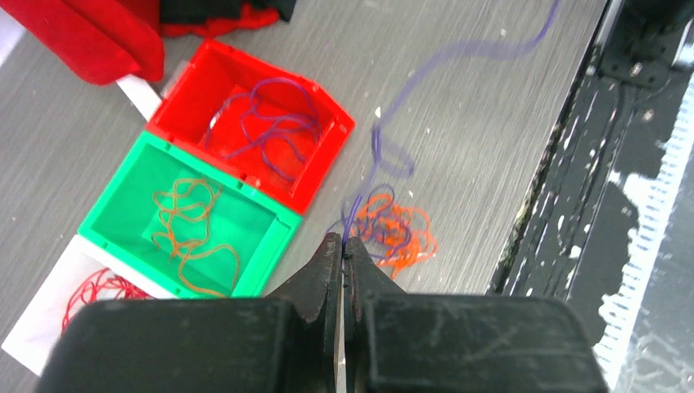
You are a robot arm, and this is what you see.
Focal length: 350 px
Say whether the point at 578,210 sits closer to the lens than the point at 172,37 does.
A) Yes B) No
A
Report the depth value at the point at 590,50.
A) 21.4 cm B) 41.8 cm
B
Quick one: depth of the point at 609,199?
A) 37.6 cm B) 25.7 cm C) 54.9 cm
A
